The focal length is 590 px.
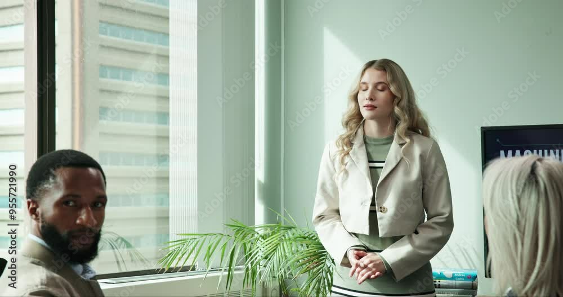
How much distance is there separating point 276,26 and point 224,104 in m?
0.86

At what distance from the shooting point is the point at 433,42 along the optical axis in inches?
156

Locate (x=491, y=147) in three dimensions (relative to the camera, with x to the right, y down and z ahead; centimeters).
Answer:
(124, -1, 349)

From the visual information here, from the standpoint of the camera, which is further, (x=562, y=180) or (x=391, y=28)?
(x=391, y=28)

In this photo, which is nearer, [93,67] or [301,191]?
[93,67]

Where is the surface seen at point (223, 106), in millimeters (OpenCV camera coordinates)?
(-429, -316, 4371)

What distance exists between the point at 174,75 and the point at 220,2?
70 centimetres

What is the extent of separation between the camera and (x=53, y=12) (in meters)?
3.46

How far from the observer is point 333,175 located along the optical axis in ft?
9.01

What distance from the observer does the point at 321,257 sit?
136 inches

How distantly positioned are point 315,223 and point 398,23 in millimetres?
1957

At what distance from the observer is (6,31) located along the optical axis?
11.0 feet

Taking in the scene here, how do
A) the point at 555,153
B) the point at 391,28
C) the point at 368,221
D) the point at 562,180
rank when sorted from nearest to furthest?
the point at 562,180, the point at 368,221, the point at 555,153, the point at 391,28

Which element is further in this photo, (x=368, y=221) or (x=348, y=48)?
(x=348, y=48)

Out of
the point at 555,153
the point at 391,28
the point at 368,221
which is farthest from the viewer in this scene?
the point at 391,28

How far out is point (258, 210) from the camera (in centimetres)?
462

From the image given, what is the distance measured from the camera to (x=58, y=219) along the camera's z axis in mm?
1204

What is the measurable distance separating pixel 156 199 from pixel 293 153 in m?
1.25

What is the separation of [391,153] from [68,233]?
1.66 m

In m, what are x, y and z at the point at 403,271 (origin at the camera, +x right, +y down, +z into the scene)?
(0.51, 0.51, 2.45)

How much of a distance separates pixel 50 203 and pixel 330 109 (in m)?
3.42

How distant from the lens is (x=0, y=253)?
3.28 metres

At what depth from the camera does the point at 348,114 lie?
9.21 ft
